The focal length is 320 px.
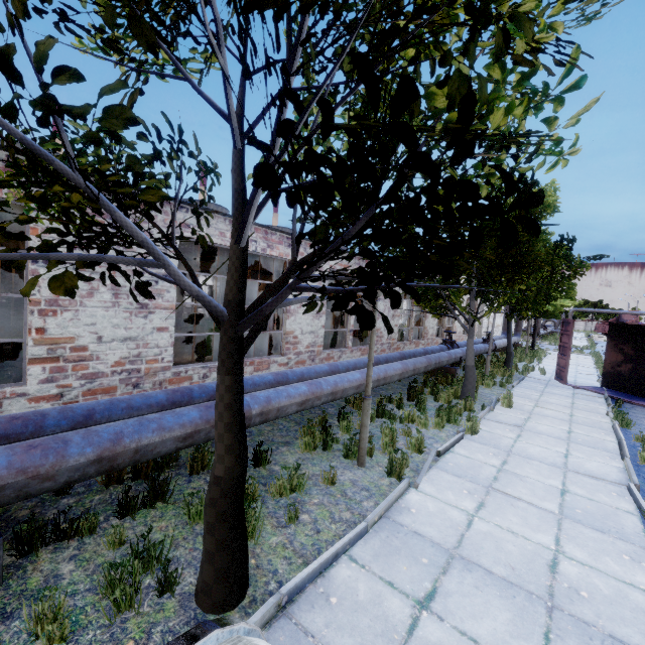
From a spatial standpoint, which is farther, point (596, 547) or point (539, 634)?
point (596, 547)

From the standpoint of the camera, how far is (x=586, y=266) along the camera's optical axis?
9078mm

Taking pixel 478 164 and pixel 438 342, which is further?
pixel 438 342

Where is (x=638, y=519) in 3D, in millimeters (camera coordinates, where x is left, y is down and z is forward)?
(-4971, 3100, 5074)

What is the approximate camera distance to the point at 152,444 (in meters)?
4.12

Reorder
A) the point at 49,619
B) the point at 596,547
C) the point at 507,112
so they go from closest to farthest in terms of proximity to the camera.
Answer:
1. the point at 507,112
2. the point at 49,619
3. the point at 596,547

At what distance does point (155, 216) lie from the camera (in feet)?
23.1

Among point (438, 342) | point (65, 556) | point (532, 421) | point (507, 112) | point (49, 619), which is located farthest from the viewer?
point (438, 342)

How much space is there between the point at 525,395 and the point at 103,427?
45.1 ft

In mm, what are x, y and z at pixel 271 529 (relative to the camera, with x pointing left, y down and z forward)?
(665, 2704, 4211)

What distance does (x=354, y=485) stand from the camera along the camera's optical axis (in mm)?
5395

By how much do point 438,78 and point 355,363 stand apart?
7.74 m

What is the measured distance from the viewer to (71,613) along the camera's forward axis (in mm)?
2947

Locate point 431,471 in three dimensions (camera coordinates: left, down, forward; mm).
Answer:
(-2060, 2800, 6074)

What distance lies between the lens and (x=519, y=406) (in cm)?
1093

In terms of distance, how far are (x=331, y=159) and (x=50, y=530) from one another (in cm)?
499

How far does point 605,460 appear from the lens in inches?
283

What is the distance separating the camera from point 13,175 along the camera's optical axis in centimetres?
284

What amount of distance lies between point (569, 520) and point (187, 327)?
19461mm

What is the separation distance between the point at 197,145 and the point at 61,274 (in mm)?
3080

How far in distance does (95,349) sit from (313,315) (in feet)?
21.9

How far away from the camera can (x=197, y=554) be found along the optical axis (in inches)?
146

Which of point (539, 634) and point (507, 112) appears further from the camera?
point (539, 634)
